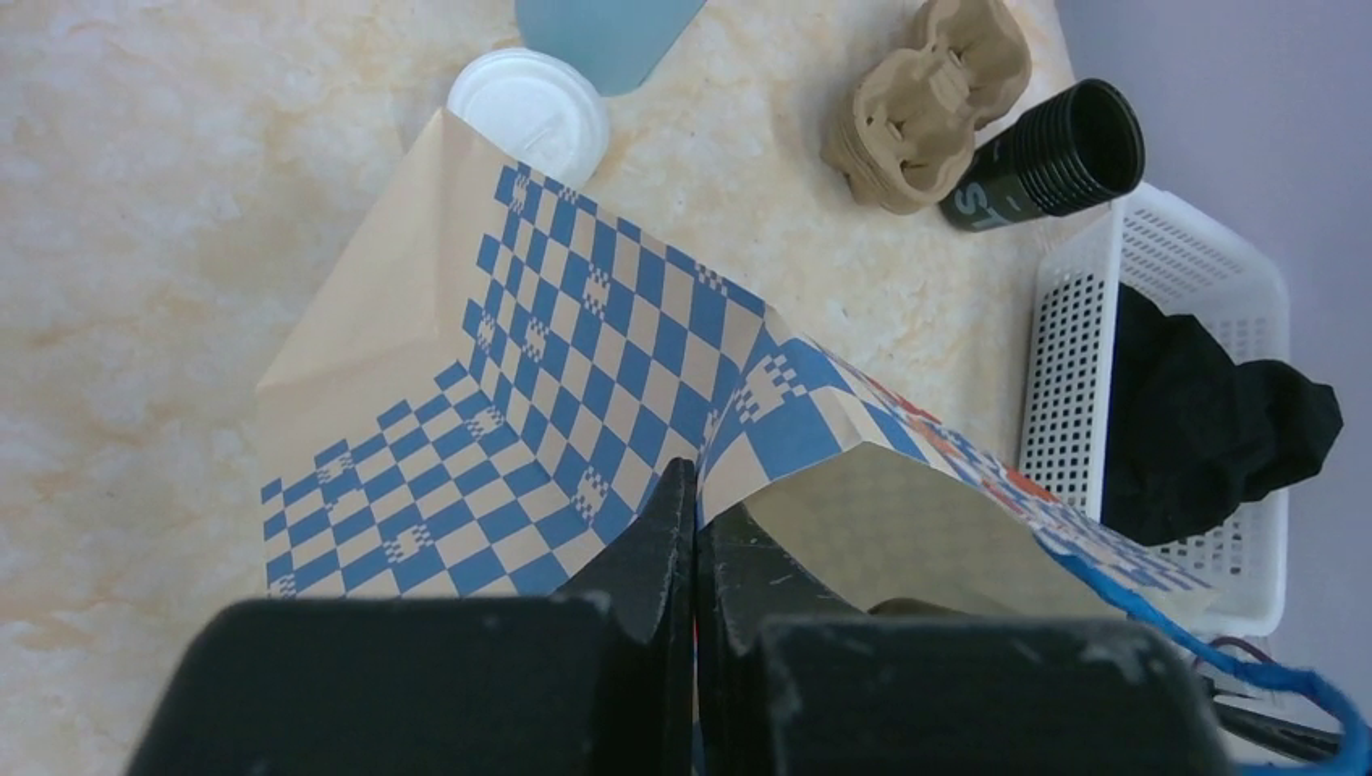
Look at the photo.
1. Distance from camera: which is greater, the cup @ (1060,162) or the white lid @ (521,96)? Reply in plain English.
Of the cup @ (1060,162) and the white lid @ (521,96), the more distant from the viewpoint is the cup.
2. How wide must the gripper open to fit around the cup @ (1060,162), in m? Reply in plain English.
The real width of the cup @ (1060,162) is roughly 0.079 meters.
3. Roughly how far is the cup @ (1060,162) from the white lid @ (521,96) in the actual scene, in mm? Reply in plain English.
Taking depth into account, the cup @ (1060,162) and the white lid @ (521,96) are 380 millimeters apart.
